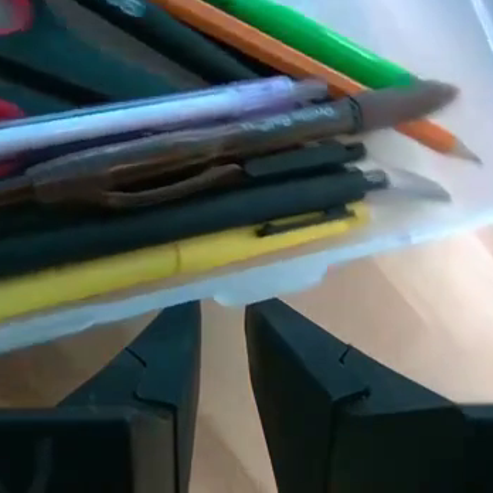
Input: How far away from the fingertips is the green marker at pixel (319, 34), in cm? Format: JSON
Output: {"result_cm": 7.4}
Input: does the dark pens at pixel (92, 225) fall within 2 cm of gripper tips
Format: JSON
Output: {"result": false}
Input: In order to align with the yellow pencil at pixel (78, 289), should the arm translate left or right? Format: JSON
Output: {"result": "left"}
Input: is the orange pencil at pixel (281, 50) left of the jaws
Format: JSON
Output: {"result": false}
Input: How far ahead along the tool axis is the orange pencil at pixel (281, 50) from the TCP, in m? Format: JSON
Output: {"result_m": 0.026}
